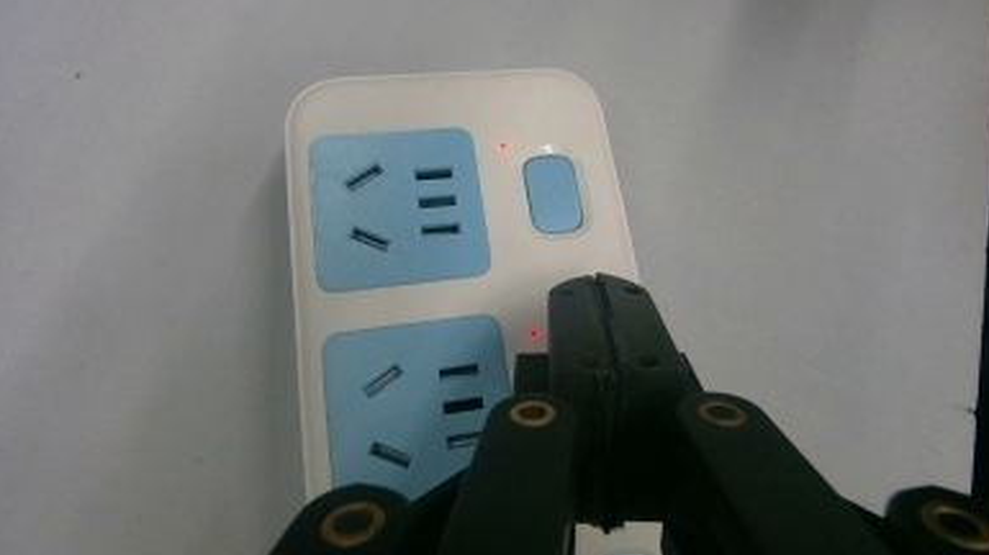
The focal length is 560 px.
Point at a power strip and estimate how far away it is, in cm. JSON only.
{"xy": [455, 209], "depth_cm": 11.4}
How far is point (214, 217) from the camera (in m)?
0.135
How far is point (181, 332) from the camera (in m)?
0.127
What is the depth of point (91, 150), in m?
0.136
